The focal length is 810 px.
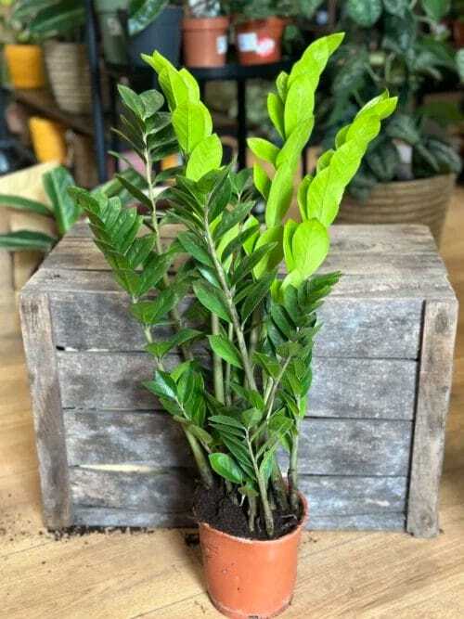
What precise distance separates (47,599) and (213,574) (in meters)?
0.28

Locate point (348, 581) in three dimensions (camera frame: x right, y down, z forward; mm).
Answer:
(194, 452, 1352)

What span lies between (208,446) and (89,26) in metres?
1.85

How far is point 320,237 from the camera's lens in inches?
43.5

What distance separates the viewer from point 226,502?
4.12ft

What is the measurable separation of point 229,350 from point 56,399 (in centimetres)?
39

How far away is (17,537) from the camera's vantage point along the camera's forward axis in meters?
1.46

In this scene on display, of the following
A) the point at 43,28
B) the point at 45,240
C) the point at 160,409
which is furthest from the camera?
the point at 43,28

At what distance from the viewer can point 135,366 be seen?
1366mm

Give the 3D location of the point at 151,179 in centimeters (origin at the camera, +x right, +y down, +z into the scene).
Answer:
(-12, -20, 125)

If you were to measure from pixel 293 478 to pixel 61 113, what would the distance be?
2466 millimetres

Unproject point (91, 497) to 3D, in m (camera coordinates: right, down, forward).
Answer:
(-0.25, 0.34, 1.47)

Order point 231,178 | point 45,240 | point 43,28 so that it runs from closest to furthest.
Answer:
1. point 231,178
2. point 45,240
3. point 43,28

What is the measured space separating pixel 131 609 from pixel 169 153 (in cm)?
72

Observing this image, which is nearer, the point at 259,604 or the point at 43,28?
the point at 259,604

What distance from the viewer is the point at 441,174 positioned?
2699 millimetres

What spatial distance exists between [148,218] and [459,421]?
0.92 meters

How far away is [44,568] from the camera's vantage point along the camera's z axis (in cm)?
139

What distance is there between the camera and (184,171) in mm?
1135

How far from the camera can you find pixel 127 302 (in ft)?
4.35

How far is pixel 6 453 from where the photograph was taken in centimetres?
173

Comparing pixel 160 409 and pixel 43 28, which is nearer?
pixel 160 409

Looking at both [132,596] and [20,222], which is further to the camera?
[20,222]
